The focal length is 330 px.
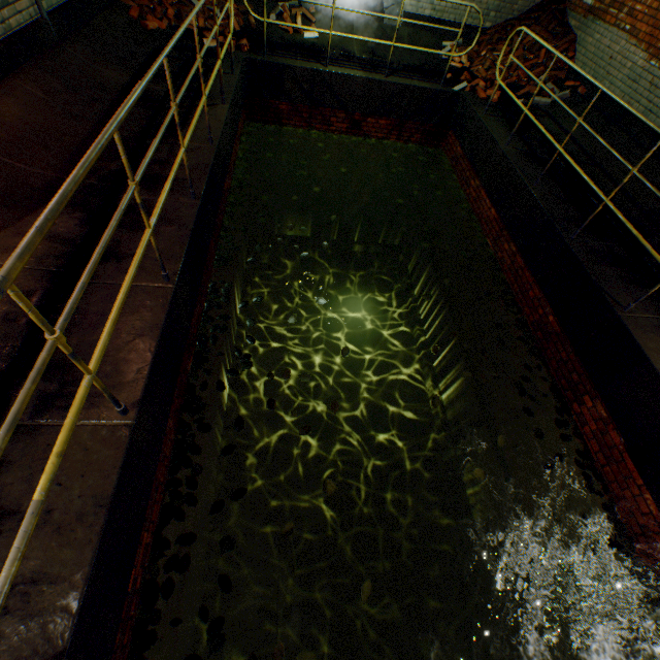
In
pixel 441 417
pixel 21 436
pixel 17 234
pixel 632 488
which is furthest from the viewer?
pixel 441 417

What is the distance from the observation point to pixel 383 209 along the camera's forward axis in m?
9.51

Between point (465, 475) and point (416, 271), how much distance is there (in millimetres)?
5383

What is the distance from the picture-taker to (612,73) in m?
6.27

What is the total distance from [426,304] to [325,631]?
23.0 ft

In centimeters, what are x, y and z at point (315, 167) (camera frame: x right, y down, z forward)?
(-38, -413, 840)

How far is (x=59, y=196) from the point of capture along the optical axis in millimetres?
1504

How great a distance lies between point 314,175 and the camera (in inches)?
337

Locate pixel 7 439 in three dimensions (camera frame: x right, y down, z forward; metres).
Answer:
(-1.23, 0.42, 1.26)

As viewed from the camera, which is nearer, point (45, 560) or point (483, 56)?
point (45, 560)

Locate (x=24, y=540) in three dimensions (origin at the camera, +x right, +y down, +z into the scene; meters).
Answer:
(-1.27, 0.88, 1.37)

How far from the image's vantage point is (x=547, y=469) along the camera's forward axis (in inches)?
148

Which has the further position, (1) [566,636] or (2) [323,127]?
(2) [323,127]

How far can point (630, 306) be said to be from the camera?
12.0ft

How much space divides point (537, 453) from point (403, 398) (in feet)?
11.2

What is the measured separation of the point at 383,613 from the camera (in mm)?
5801

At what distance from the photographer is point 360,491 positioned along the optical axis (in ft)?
22.7

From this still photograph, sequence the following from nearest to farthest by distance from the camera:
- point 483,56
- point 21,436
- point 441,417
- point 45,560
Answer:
point 45,560 < point 21,436 < point 441,417 < point 483,56

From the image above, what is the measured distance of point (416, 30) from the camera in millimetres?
7875

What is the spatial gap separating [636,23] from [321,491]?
10479 millimetres

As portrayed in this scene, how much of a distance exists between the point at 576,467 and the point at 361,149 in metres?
7.66

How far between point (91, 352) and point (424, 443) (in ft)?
21.6

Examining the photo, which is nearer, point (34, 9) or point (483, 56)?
point (34, 9)
